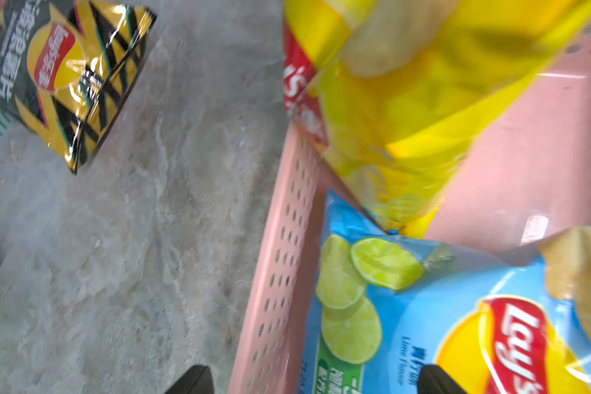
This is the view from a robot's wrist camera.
The left-right offset of the yellow bag located at <402, 74> with respect to the end effector is 0.028 meters right.
In the wrist camera image, the vertical offset of the pink basket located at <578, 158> from the gripper's pointing line is 0.046 meters up.
Aligning the claw with the black-and-yellow bag located at <53, 58> in the gripper frame takes 0.251 meters left and 0.118 meters up.
To bring the jaws onto the yellow bag located at <402, 74> vertically in the wrist view, the gripper should travel 0.093 meters up.
Seen from the wrist camera, the pink basket is offset from the fingertips by 0.209 meters right.
Along the tool axis, the black-and-yellow bag located at <53, 58> sits beyond the tool tip by 0.232 meters.
To be level with the pink basket, the gripper must still advance 0.143 meters.
